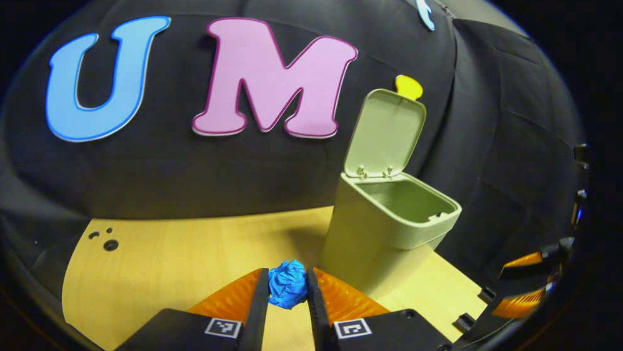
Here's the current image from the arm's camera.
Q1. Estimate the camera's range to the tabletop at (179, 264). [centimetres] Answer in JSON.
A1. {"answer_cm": 36.0}

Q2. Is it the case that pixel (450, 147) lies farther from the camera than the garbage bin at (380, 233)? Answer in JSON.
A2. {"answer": true}

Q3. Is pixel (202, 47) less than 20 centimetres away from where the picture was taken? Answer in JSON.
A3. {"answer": false}

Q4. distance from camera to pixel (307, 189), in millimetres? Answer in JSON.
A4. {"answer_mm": 624}

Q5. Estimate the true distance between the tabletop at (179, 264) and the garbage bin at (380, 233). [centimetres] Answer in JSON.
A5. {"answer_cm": 45.1}

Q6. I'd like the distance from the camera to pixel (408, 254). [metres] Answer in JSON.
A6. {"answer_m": 0.257}

